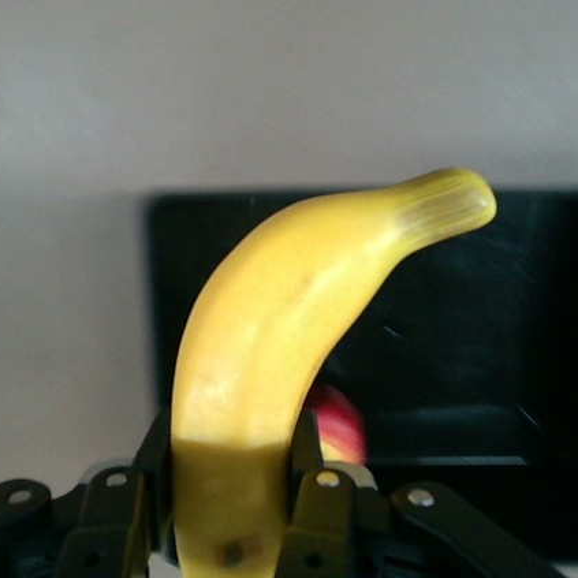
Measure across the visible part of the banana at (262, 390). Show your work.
Real size: about 10.1 cm
Endpoints: (176, 531), (388, 187)
Size in the image = sqrt((388 - 176)^2 + (531 - 187)^2) = 404 px
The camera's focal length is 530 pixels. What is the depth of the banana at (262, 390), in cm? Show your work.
Distance = focal length * real size / size in the image = 530 * 10.1 / 404 = 13.2 cm
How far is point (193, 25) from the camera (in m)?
0.363
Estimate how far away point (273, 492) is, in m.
0.132
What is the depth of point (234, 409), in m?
0.128
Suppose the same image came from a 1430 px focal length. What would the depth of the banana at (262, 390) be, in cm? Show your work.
Distance = focal length * real size / size in the image = 1430 * 10.1 / 404 = 35.8 cm
